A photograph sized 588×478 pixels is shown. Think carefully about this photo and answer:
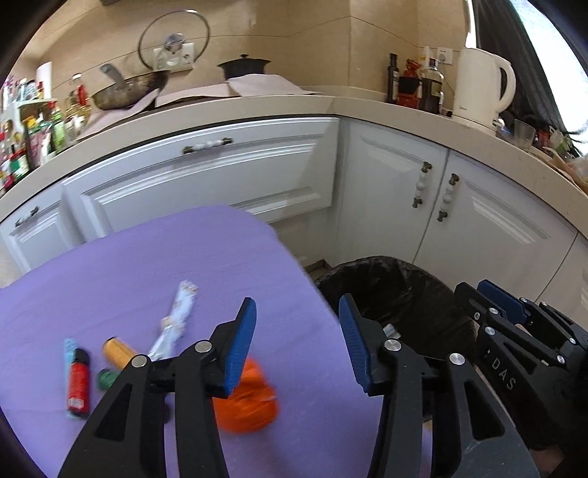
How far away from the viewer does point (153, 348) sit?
0.448 feet

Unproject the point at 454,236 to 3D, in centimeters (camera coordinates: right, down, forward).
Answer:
(36.2, -2.4, 42.5)

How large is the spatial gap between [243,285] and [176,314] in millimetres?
74

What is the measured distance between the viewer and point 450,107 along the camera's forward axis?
2.146 feet

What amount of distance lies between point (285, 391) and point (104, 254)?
31.3cm

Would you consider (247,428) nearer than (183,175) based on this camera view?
Yes

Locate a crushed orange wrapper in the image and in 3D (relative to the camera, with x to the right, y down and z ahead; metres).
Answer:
(250, 405), at (-0.027, 0.091, 0.105)

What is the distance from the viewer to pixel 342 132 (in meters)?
0.618

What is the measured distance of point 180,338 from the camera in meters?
0.167

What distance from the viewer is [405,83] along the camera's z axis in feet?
2.141

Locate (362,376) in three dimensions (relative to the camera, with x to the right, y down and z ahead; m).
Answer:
(0.024, 0.048, 0.071)

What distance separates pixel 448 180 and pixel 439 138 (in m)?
0.094

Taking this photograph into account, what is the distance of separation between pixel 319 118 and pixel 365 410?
0.644m

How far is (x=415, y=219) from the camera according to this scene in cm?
51.7

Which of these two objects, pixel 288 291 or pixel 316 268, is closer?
pixel 288 291

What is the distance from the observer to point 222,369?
6.8 centimetres

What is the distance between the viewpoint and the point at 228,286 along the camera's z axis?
0.217m

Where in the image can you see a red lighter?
(78, 382)

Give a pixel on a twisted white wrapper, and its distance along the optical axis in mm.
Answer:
(176,324), 163 mm

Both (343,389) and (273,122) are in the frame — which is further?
(273,122)
